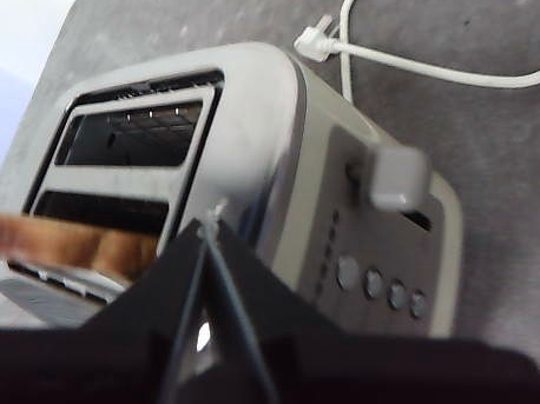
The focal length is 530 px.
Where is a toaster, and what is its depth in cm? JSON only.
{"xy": [229, 133], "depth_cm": 23.8}
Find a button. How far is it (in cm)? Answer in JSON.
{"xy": [347, 277], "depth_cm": 23.2}
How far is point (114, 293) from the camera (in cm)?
24.1
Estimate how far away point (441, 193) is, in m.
0.30
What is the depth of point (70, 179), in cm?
32.5
